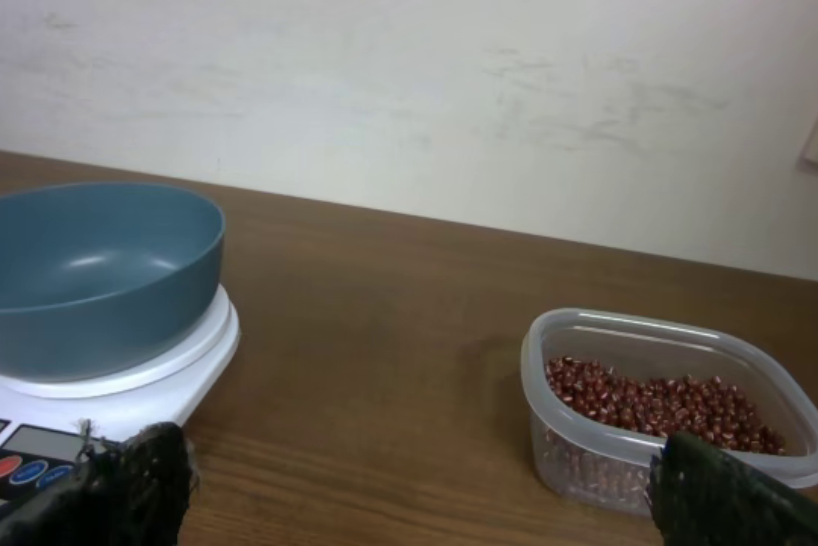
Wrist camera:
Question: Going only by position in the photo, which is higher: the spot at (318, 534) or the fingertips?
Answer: the fingertips

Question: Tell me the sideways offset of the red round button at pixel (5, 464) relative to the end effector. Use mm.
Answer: 215 left

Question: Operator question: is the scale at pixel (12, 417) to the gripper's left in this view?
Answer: yes

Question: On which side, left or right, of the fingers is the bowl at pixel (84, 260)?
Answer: left

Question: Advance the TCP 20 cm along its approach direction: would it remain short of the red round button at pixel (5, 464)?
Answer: no

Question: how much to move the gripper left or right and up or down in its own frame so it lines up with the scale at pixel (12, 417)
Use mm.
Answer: 230 left, then 114 down

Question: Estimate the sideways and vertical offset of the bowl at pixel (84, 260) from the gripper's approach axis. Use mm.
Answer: 254 left, then 69 down

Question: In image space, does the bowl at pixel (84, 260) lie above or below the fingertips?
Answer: above

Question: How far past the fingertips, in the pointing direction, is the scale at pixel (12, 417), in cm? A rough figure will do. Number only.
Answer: 14

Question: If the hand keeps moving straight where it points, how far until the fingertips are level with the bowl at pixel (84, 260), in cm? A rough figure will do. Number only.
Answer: 26

